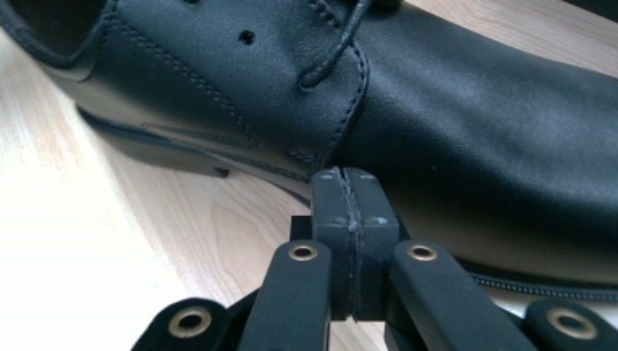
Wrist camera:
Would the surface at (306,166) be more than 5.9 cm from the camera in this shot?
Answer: yes
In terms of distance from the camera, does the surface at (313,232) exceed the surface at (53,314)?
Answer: no
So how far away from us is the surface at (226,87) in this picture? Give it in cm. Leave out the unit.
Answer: 10.0
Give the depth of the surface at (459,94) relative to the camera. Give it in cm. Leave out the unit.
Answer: 9.6
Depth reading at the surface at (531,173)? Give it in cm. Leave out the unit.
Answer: 9.1
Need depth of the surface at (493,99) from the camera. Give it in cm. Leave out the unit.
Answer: 9.7
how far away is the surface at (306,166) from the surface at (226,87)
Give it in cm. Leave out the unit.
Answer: 3.5
